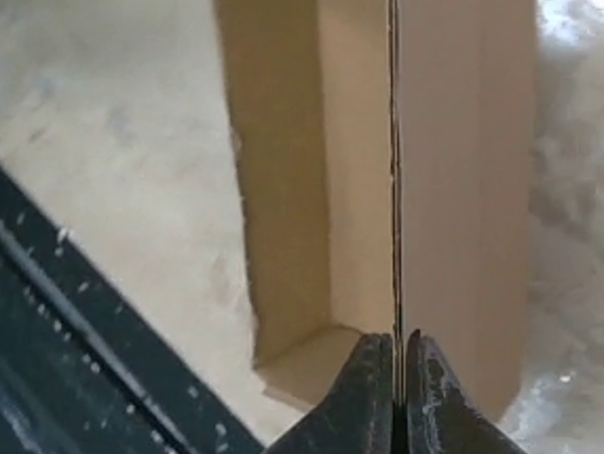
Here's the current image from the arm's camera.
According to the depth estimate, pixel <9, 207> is 50.0 centimetres from the camera.
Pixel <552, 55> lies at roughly 34.2 centimetres from the camera.
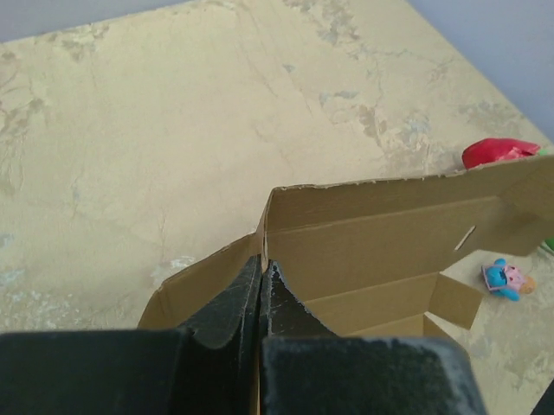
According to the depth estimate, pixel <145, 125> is 40.3 centimetres from the camera.
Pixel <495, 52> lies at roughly 61.9 centimetres from the camera.
